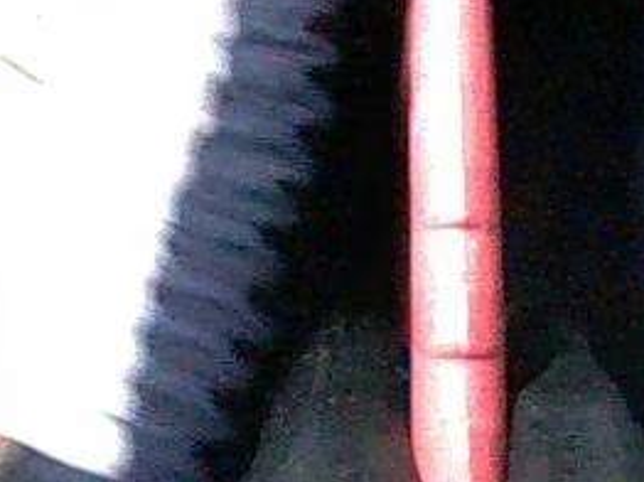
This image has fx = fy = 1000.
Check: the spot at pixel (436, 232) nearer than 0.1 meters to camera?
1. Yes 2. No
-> 1.
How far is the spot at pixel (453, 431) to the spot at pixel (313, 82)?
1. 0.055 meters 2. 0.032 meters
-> 2.
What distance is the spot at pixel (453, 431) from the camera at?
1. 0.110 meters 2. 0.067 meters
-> 2.
